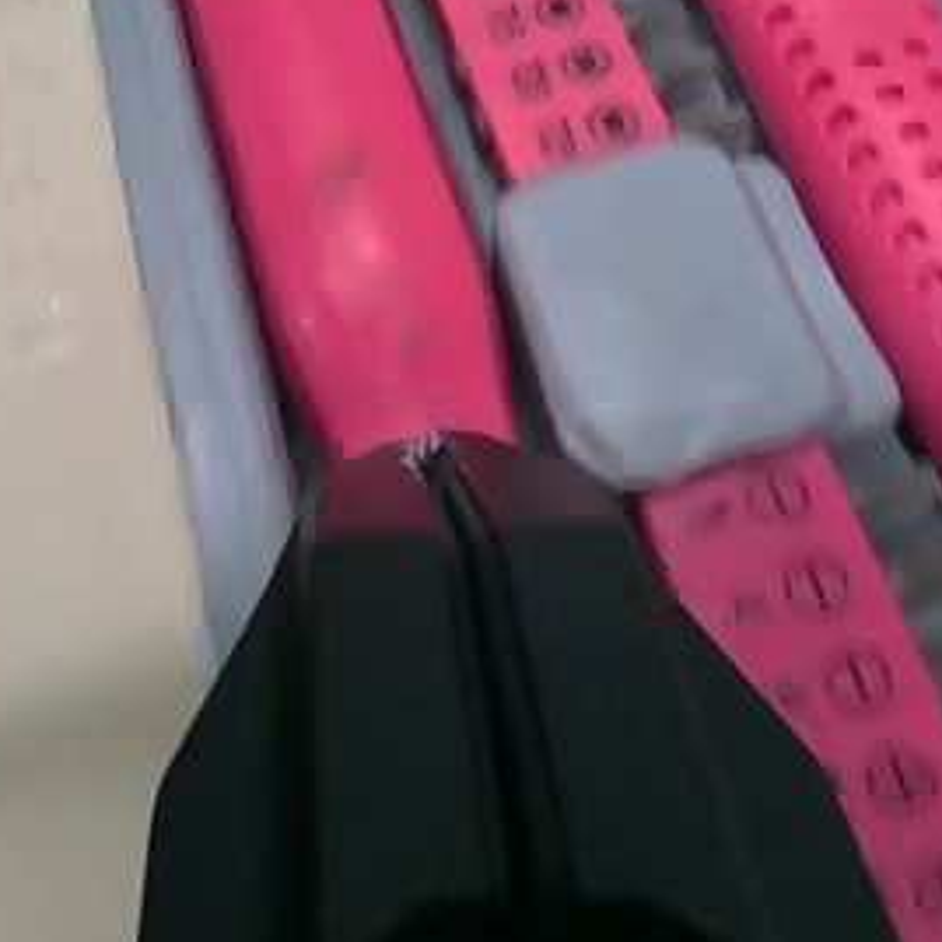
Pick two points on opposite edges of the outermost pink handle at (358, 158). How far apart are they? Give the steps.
Real size ≈ 2.0 cm
Opposite edges: (234, 200), (430, 135)
Apparent size = √((430 − 234)² + (200 − 135)²) = 206 px
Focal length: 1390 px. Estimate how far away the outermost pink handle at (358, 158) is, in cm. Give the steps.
Depth = focal length × real size / apparent size = 1390 × 2.0 / 206 = 13.5 cm
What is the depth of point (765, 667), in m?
0.10
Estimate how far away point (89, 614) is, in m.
0.13
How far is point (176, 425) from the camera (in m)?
0.12
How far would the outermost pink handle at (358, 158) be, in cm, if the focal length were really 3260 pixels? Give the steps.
Depth = focal length × real size / apparent size = 3260 × 2.0 / 206 = 31.7 cm
